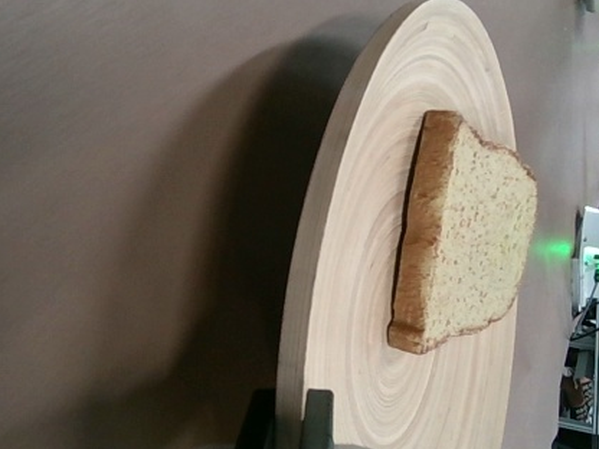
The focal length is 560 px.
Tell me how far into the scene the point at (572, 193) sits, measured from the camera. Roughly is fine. Approximately 102 centimeters.
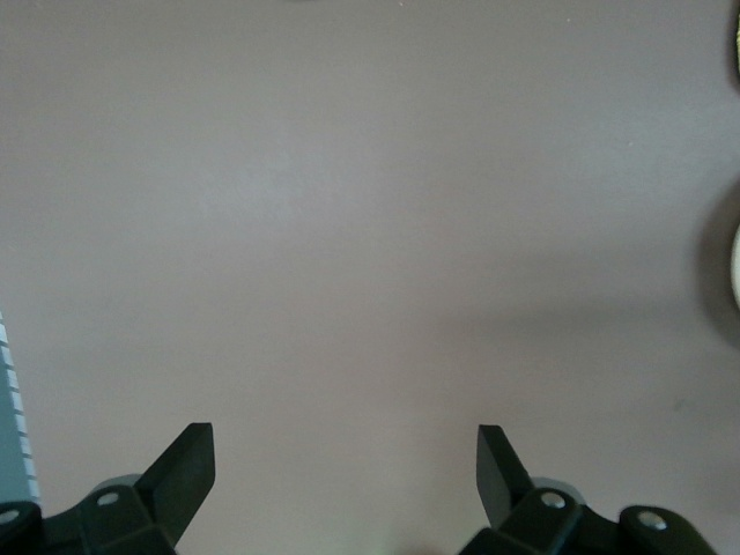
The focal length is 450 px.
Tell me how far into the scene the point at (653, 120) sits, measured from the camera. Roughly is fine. Approximately 59 centimeters.
